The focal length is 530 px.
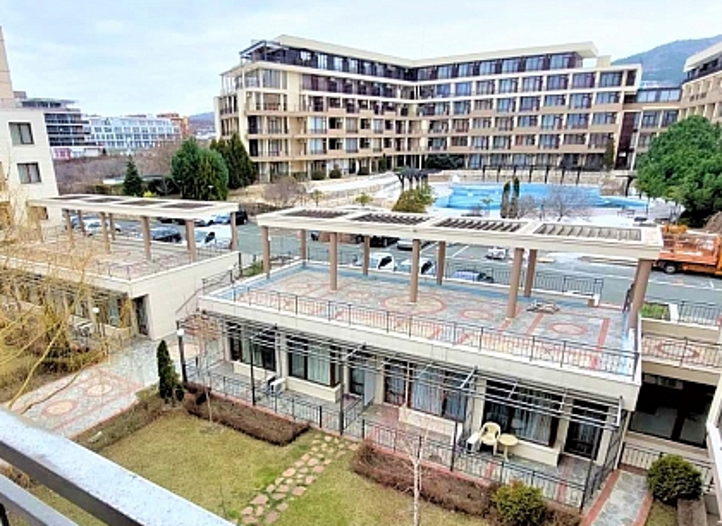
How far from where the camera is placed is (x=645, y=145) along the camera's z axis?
170 ft

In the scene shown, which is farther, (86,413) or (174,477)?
(86,413)

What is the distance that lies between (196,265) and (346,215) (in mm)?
5965

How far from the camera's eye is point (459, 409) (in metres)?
11.5

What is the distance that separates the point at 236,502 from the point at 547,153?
48.7 meters

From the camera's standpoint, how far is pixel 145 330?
16.1 m

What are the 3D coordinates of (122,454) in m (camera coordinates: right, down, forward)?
(-4.97, 3.99, 10.11)

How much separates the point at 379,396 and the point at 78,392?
25.3 feet

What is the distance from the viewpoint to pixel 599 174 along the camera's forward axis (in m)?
50.3

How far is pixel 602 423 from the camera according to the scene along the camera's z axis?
377 inches

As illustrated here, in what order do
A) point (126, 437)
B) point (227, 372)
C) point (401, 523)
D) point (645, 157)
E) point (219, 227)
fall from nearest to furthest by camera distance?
1. point (401, 523)
2. point (126, 437)
3. point (227, 372)
4. point (219, 227)
5. point (645, 157)

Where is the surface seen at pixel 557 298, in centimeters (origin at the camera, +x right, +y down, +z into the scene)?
(479, 97, 1387)

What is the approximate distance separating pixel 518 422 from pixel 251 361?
20.7 ft

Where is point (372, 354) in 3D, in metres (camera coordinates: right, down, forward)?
(0.21, 2.10, 11.82)

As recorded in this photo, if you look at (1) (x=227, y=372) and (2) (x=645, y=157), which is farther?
(2) (x=645, y=157)

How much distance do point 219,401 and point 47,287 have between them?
15.6ft

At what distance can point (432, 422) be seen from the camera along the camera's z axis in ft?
37.9

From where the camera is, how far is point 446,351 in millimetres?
10827

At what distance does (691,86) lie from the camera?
1854 inches

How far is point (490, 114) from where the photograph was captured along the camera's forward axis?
52.0m

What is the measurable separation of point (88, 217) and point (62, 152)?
4487 centimetres

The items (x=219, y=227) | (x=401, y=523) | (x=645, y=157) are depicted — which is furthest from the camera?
(x=645, y=157)

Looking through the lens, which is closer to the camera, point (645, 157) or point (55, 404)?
point (55, 404)
